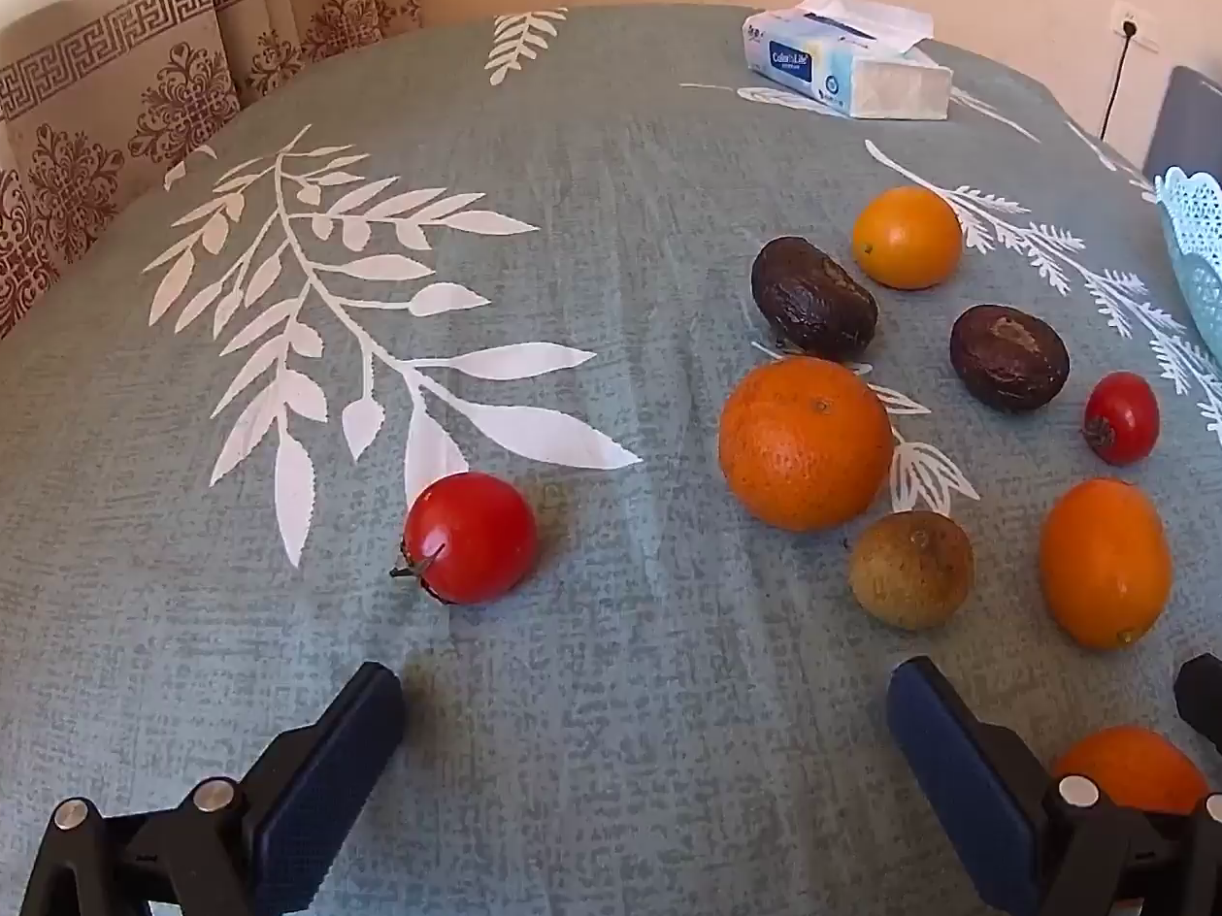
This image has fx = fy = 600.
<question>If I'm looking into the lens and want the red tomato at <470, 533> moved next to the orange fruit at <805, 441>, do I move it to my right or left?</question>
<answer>Left</answer>
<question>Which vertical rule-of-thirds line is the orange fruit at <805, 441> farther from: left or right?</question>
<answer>Left</answer>
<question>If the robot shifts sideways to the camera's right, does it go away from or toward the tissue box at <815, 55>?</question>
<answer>Toward</answer>
